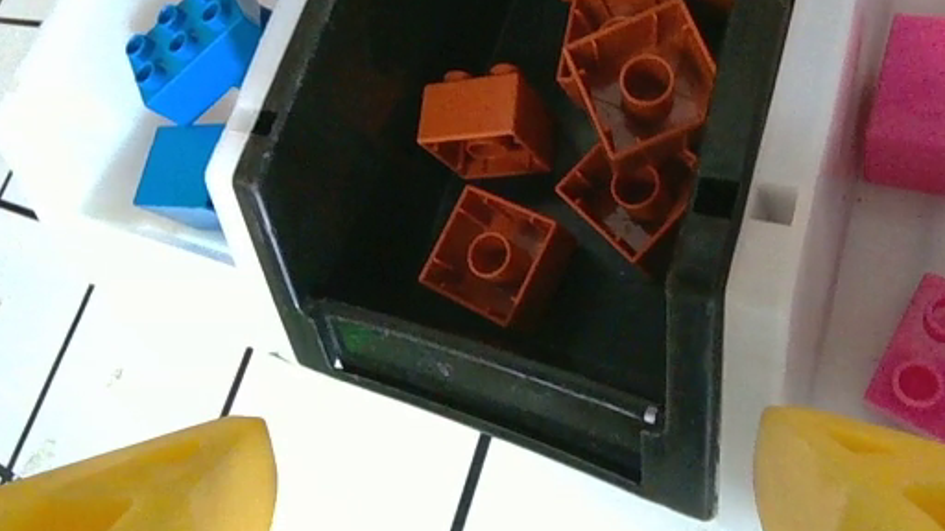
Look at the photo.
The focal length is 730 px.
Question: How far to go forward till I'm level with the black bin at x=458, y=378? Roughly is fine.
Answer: 3 inches forward.

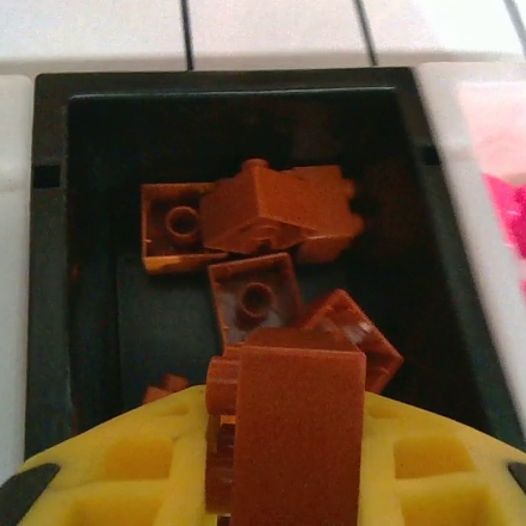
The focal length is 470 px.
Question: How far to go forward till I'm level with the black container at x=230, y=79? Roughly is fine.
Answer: 3 inches forward.

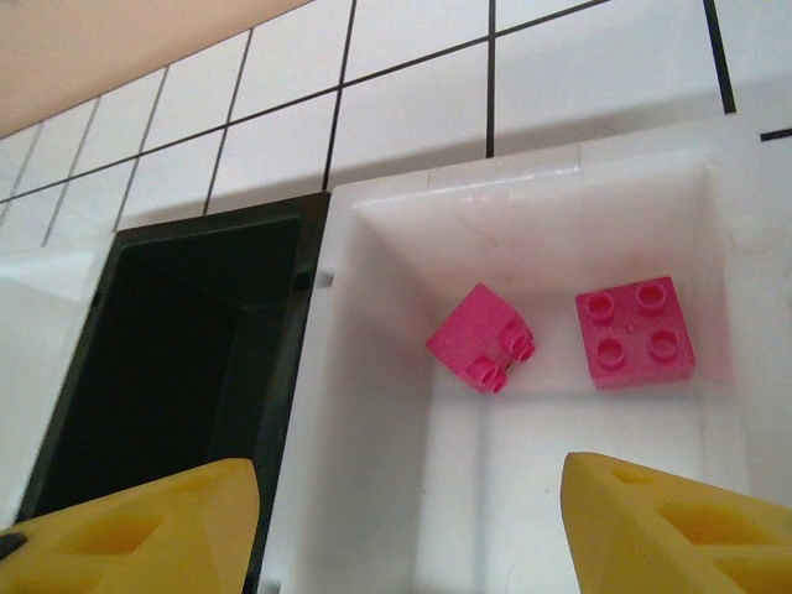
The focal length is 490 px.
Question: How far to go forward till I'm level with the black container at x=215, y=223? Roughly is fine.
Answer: 5 inches forward.

